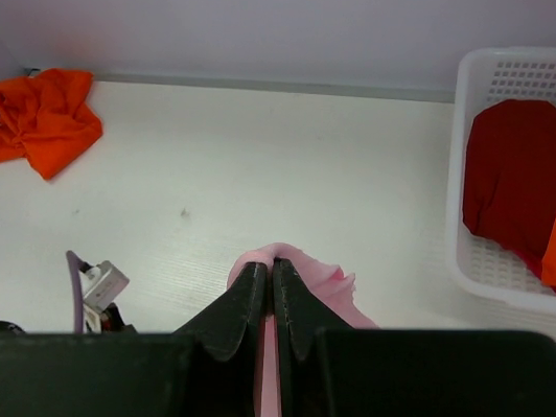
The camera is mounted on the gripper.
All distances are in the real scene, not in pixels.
Please give distance of pixel 367,231 from pixel 488,300.
Answer: My estimate is 6.7 inches.
Please give distance of pixel 424,179 from pixel 425,96.
Answer: My estimate is 6.2 inches.
Please give distance of pixel 235,58 from pixel 31,238.
Answer: My estimate is 18.1 inches.
Compute the depth of pixel 125,145 in camera coordinates.
Answer: It's roughly 28.5 inches from the lens.
